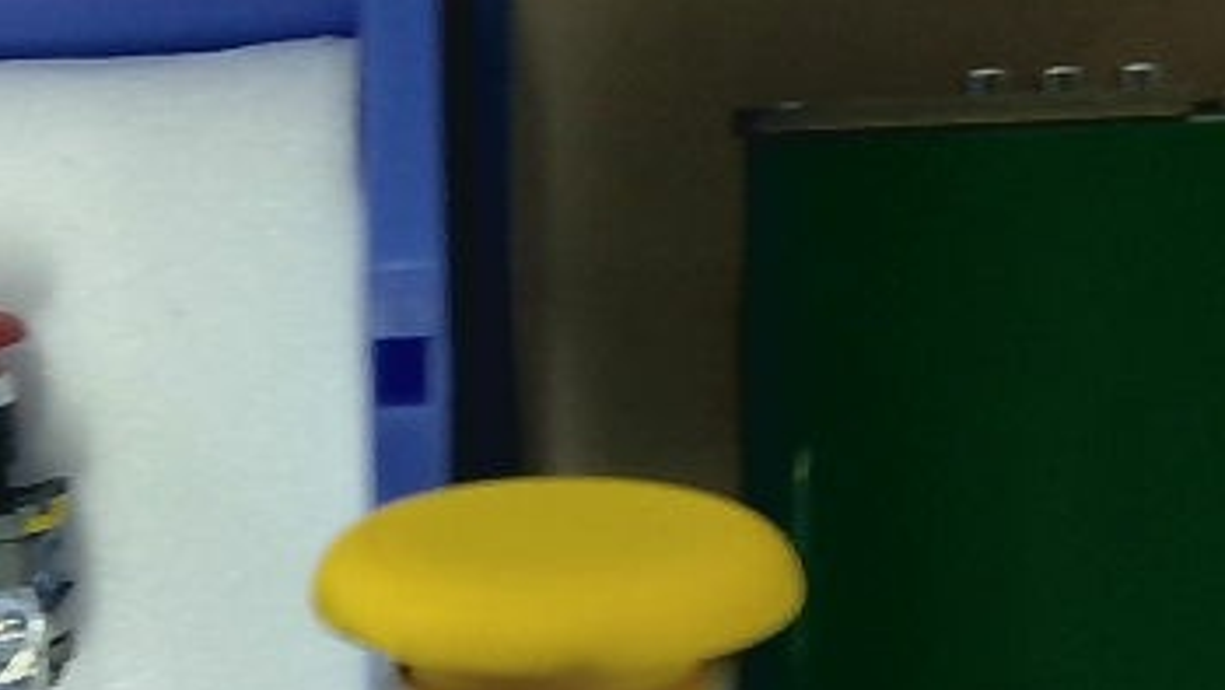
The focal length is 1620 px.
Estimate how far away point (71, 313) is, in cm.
34.4
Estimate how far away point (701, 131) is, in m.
0.367
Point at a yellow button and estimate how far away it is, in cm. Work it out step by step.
Location: (519, 590)
Edges: (316, 590), (803, 590)
Span in pixels = 803 - 316 = 487 px
True span ≈ 4.7 cm
Depth = focal length · true span / span in pixels = 1620 · 4.7 / 487 = 15.6 cm
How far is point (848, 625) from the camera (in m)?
0.316
